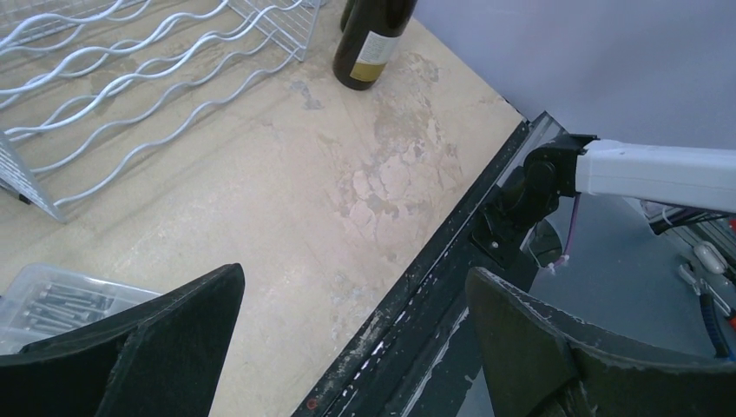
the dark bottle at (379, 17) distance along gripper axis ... 421mm
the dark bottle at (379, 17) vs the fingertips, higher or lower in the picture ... higher
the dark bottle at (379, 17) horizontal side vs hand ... right
